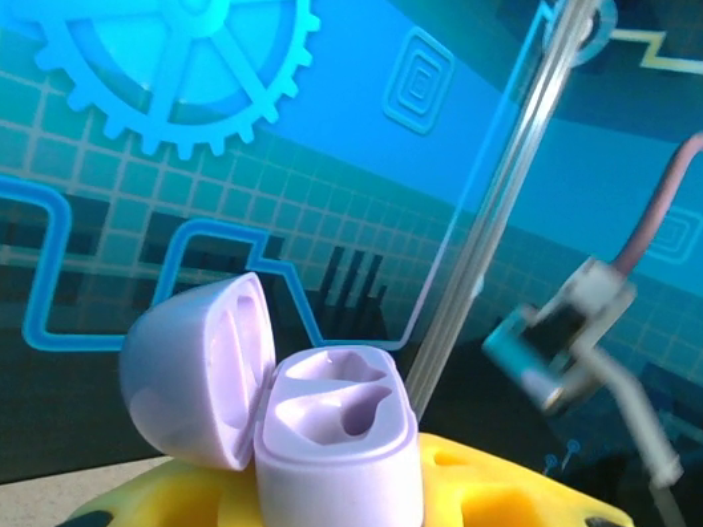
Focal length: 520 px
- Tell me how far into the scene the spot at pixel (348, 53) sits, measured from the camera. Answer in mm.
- Roughly 593 millimetres.
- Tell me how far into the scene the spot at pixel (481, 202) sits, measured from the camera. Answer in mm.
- Roughly 900 millimetres.
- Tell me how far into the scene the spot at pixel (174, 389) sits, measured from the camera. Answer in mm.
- Roughly 61 millimetres.
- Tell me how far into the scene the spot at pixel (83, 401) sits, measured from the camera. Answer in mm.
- Roughly 516 millimetres.
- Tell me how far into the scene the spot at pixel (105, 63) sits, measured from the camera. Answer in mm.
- Roughly 423 millimetres.
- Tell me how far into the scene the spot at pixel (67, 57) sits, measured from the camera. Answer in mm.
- Roughly 403 millimetres.
